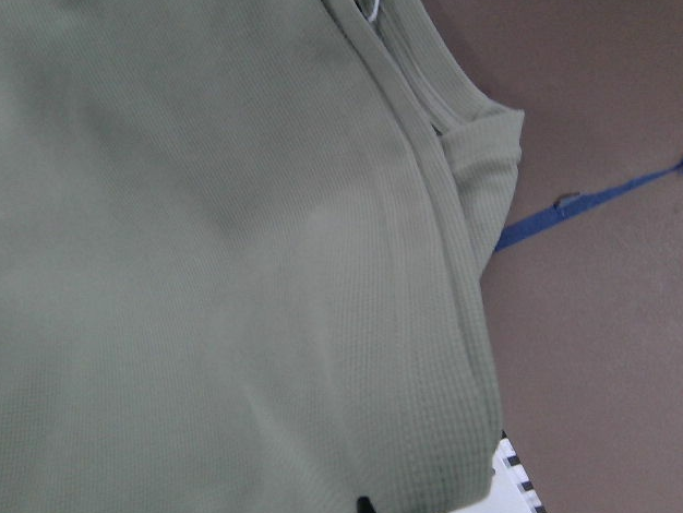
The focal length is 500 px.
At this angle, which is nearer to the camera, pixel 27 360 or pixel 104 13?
pixel 104 13

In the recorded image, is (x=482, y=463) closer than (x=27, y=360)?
Yes

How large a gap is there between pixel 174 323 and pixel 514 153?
20.5cm

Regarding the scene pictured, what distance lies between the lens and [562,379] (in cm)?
27.8

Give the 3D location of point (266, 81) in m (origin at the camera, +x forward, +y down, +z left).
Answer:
(0.255, -0.089, 0.038)

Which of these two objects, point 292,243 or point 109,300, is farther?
point 109,300

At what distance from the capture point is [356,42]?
0.243 m

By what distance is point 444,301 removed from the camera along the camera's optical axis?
0.186 meters

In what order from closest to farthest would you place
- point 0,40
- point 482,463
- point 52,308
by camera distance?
point 482,463 → point 0,40 → point 52,308

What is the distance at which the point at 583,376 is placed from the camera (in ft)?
0.905

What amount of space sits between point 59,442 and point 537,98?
315mm

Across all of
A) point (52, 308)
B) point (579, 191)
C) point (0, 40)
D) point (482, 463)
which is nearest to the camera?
point (482, 463)

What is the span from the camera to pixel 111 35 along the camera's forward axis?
0.856 ft

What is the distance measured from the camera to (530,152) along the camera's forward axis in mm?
247

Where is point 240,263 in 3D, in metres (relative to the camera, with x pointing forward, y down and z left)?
(0.280, 0.004, 0.056)

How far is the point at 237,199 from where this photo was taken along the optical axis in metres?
0.274

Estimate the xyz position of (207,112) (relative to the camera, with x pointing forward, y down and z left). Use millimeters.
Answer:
(265, -75, 70)

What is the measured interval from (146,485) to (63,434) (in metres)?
0.059

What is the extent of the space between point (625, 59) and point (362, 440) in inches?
8.08

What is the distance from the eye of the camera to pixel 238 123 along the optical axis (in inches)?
10.37

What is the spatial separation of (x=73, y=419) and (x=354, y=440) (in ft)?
0.666

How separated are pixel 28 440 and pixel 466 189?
10.90 inches

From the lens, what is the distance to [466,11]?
0.770 ft
